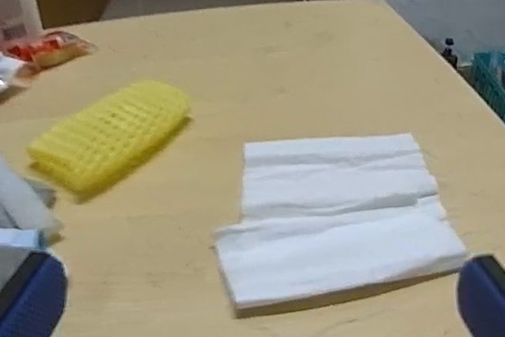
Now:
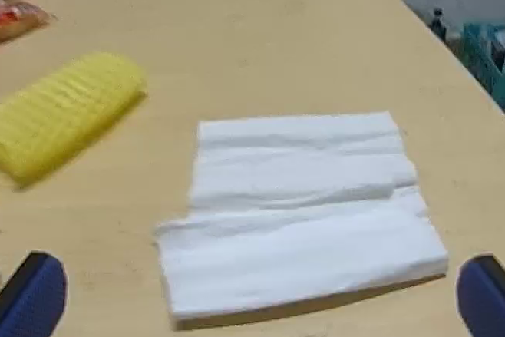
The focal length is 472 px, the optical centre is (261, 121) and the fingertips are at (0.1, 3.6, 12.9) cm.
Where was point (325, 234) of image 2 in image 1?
[362, 235]
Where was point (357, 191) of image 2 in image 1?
[387, 200]
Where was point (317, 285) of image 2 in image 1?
[358, 276]
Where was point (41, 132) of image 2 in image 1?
[101, 150]
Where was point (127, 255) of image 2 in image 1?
[187, 256]
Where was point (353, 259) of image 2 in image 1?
[388, 255]
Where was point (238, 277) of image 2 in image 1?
[289, 271]
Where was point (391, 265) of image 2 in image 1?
[421, 259]
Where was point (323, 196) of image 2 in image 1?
[358, 205]
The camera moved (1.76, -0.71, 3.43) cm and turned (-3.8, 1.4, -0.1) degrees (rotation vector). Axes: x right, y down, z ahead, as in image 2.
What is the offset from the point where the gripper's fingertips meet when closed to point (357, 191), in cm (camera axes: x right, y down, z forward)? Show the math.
Match in image 1: (387, 200)
Lens distortion: small
Corrected for the turn = (387, 200) rotated by (3.8, -1.4, 0.1) degrees = (374, 168)
Parallax in y = 168 − 191 = -23 px
Pixels from centre = 168 − 121 = 47 px
Depth = (focal length × move down − pixels from centre × move ahead) ÷ parallax = (472 × (-0.71) − 47 × 3.43) ÷ (-23) = (-335.12 − 161.21) ÷ (-23) = -496.33 ÷ (-23) = 21.6 cm
Right of the camera = (x − centre x) × depth ÷ focal length = (357 − 261) × 21.6 ÷ 472 = 4.4 cm
Down from the camera = (y − centre y) × depth ÷ focal length = (191 − 121) × 21.6 ÷ 472 = 3.2 cm
Offset = (right, down, depth) − fingertips = (4.4, 3.2, 21.6) − (0.1, 3.6, 12.9) = (4.3, -0.4, 8.7) cm
Would closing now pinch that exact spot? no
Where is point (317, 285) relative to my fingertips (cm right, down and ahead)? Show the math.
Match in image 1: (358, 276)
Lens distortion: small
Corrected for the turn = (358, 276) rotated by (3.8, -1.4, 0.1) degrees = (344, 242)
Parallax in y = 242 − 285 = -43 px
Pixels from centre = 242 − 121 = 121 px
Depth = (focal length × move down − pixels from centre × move ahead) ÷ parallax = (472 × (-0.71) − 121 × 3.43) ÷ (-43) = (-335.12 − 415.03) ÷ (-43) = -750.15 ÷ (-43) = 17.4 cm
Right of the camera ≈ 2.2 cm
Down from the camera ≈ 6.3 cm
Offset = (right, down, depth) − fingertips = (2.2, 6.3, 17.4) − (0.1, 3.6, 12.9) = (2.1, 2.7, 4.5) cm
Would closing now pinch that exact spot? no
